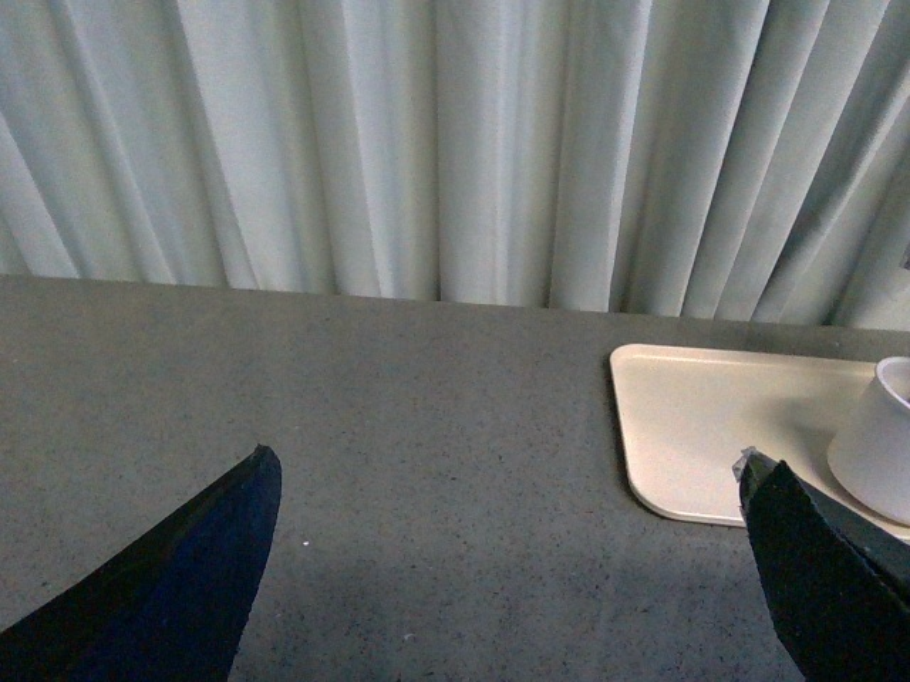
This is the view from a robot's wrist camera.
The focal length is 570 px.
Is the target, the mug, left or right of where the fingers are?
Pretty sure it's right.

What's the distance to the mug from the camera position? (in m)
It's roughly 0.381m from the lens.

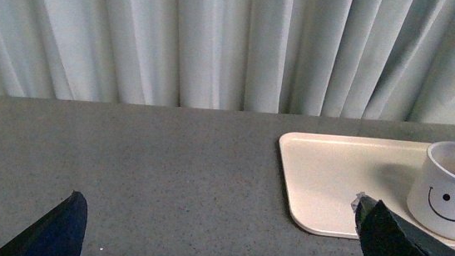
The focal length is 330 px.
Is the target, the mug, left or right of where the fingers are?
Pretty sure it's right.

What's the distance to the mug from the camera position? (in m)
It's roughly 0.381m from the lens.

